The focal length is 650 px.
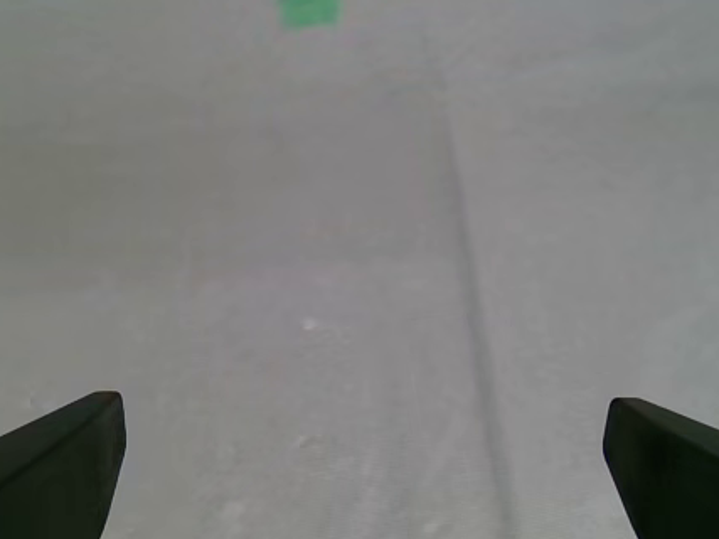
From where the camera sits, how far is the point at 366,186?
0.29m

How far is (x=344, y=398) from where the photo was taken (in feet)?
0.85

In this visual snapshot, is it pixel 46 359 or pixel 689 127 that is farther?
pixel 689 127

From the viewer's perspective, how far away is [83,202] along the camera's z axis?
27.3 centimetres

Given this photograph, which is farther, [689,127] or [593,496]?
[689,127]

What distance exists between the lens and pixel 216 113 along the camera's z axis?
292mm

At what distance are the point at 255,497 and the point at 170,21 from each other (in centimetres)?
21.5

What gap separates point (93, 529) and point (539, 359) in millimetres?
211

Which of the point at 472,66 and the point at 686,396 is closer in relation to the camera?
the point at 686,396

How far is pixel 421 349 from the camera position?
0.871 feet

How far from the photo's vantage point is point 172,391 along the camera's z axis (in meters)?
0.25

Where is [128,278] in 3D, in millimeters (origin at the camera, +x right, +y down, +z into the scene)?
(-97, 4, 267)

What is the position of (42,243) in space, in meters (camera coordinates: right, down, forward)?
(-0.134, -0.011, 0.267)

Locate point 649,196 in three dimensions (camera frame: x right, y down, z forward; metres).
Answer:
(0.125, -0.031, 0.293)

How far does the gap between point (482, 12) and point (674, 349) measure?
0.578 ft

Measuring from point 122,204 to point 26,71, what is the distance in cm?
7.9

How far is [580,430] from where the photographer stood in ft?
0.86

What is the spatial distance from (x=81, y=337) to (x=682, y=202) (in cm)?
26.2

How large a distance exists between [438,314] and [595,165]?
9.8cm

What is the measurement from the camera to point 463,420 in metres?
0.26

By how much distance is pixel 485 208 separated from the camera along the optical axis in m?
0.29
